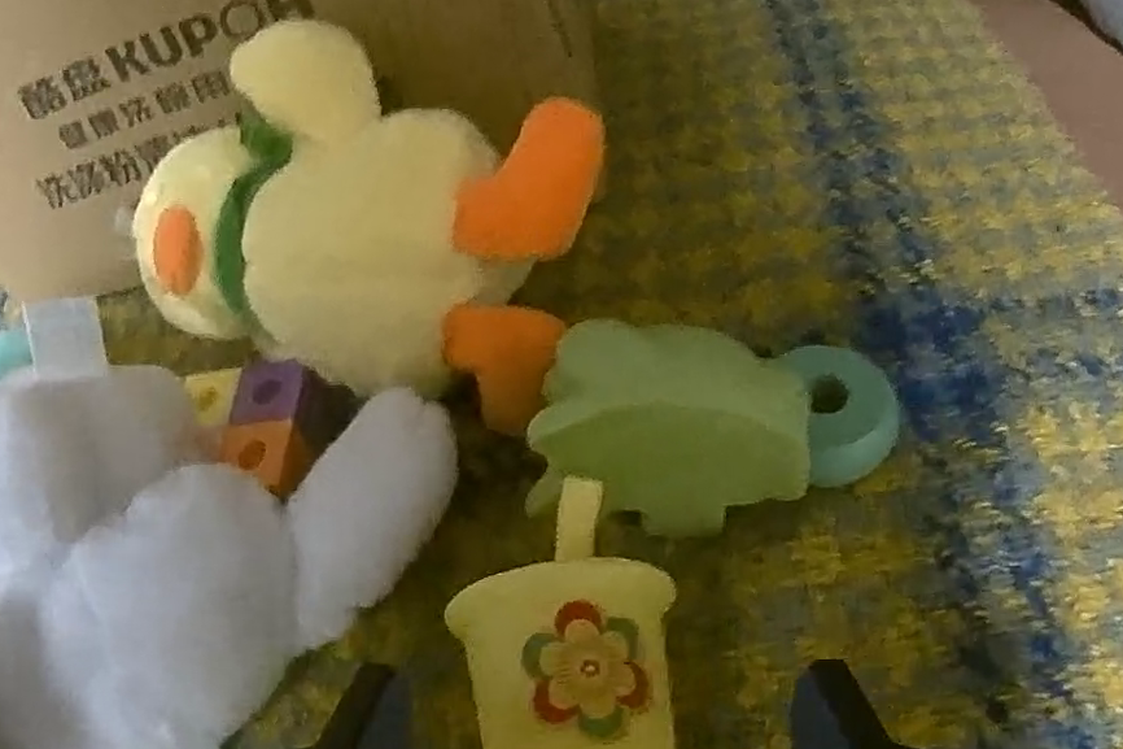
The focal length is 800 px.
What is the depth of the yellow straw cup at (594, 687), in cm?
13.3
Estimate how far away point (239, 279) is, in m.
0.179
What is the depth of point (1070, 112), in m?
0.252
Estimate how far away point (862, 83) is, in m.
0.260
